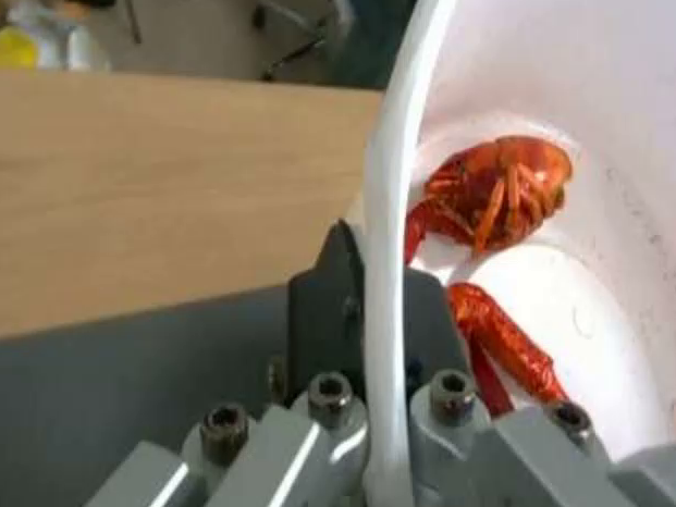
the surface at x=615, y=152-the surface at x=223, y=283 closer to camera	surface at x=615, y=152
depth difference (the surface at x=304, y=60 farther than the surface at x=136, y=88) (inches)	67.7
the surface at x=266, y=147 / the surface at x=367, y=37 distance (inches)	47.0
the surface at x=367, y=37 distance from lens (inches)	71.6
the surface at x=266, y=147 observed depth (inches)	28.7
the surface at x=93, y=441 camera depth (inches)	17.1
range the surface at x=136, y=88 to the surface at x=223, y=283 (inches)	9.3
